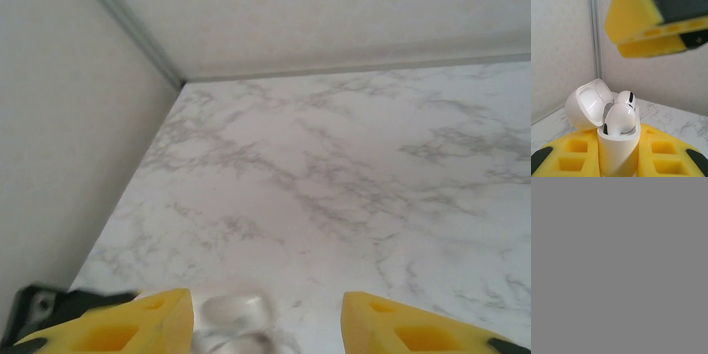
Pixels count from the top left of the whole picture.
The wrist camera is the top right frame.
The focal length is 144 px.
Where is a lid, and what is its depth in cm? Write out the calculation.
Location: (589, 105)
Opposite edges: (580, 86), (599, 126)
Size in the image = √((599 - 580)² + (126 - 86)²) = 44 px
True size ≈ 2.2 cm
Distance = focal length · true size / size in the image = 144 · 2.2 / 44 = 7.2 cm
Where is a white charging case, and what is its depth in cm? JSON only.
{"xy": [618, 147], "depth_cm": 6.3}
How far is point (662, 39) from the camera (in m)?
0.131
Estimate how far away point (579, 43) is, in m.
0.727
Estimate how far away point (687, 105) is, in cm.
68.8
